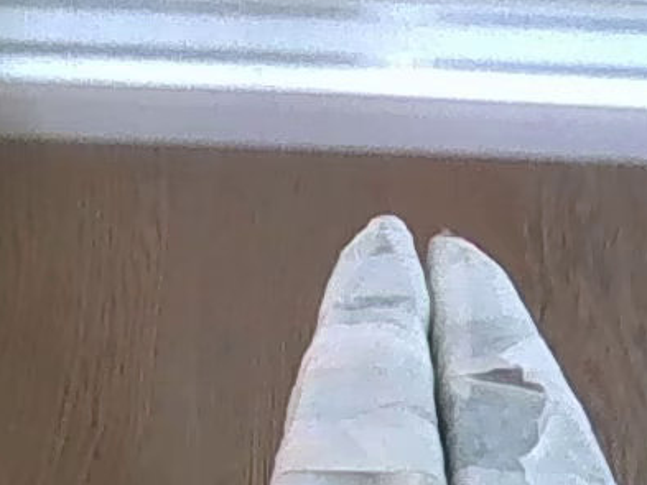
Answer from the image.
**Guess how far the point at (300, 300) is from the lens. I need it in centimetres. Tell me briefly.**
Somewhere near 77.4 cm.

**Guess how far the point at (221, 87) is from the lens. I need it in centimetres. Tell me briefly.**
Somewhere near 77.7 cm.

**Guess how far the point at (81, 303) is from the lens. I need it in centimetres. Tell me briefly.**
Somewhere near 77.3 cm.

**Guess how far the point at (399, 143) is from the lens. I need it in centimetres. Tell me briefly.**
Somewhere near 82.2 cm.

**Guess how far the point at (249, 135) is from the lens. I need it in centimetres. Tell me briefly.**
Somewhere near 82.0 cm.

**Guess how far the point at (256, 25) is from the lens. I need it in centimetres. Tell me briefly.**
Somewhere near 79.1 cm.

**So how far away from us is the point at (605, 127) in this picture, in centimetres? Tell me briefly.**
About 79.7 cm from the camera.

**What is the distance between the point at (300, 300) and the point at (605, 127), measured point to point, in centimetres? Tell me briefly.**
Roughly 26.0 cm in a straight line.

